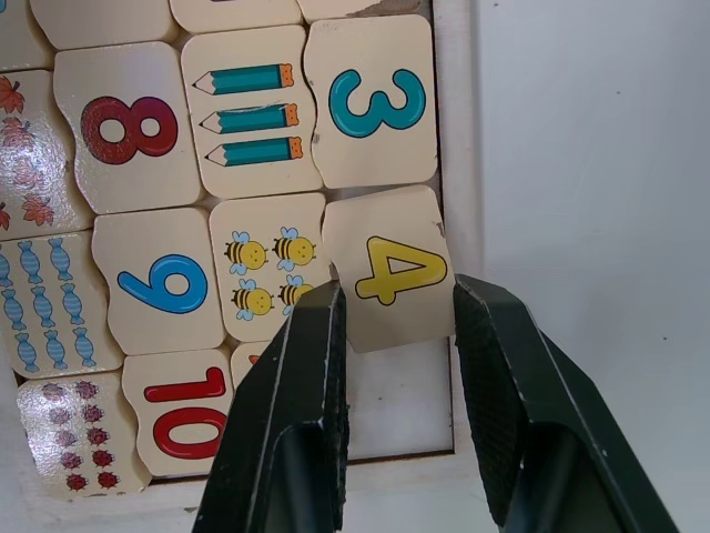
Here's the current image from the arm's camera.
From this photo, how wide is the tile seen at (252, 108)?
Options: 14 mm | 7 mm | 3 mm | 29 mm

29 mm

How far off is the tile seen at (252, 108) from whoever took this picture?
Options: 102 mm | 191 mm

102 mm

